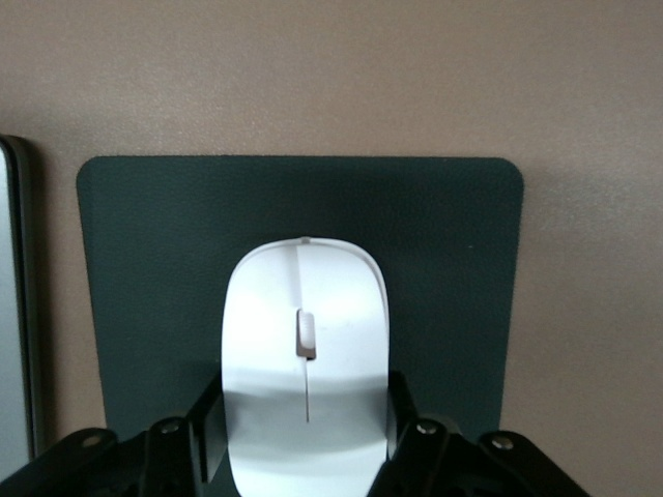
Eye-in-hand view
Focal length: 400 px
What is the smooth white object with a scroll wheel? It is a computer mouse.
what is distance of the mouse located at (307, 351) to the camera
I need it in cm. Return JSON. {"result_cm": 13.7}
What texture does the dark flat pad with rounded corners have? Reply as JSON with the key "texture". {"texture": "leather-like grain"}
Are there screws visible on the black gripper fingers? Yes, there are screws visible on the black gripper fingers.
